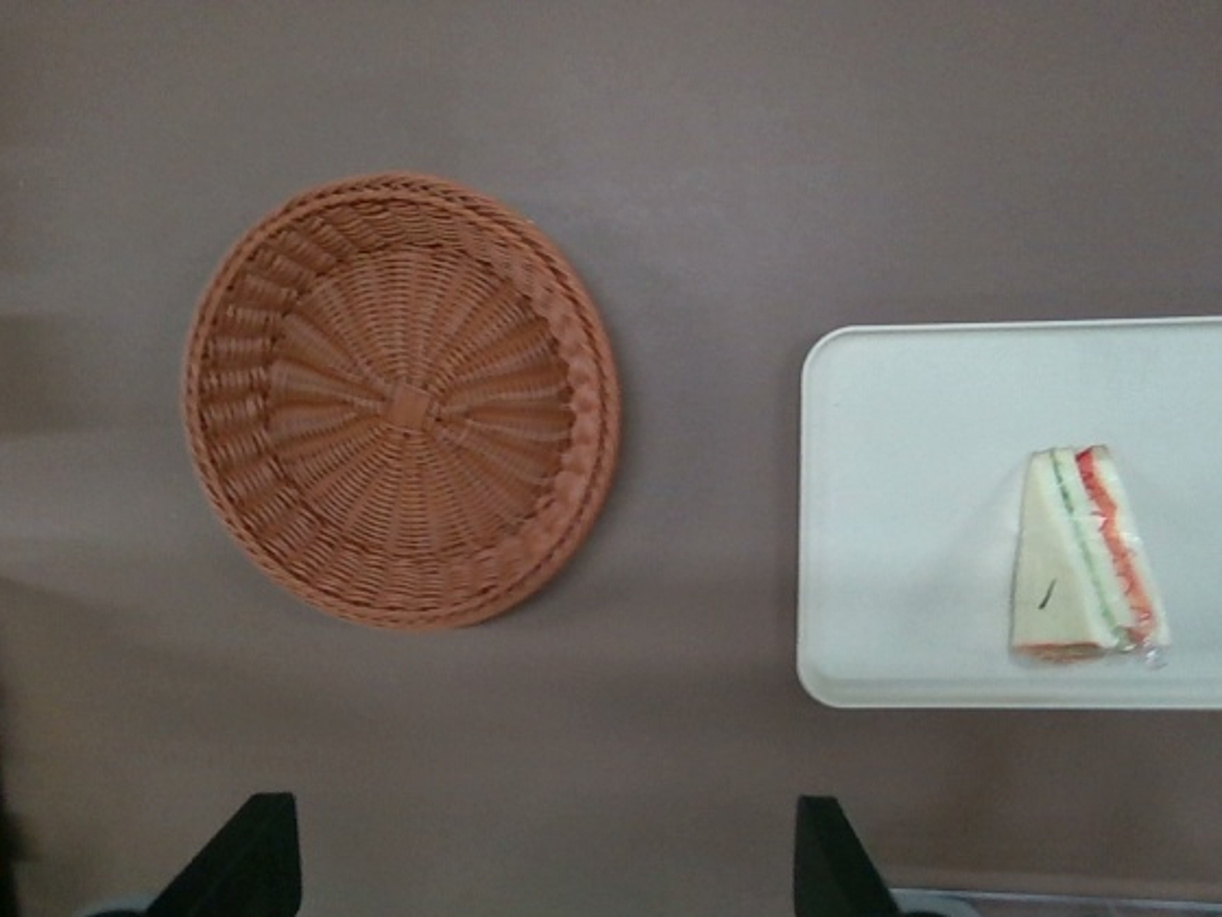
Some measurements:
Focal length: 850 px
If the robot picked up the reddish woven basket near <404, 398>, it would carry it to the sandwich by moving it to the right in the frame.
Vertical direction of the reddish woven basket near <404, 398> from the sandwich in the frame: up
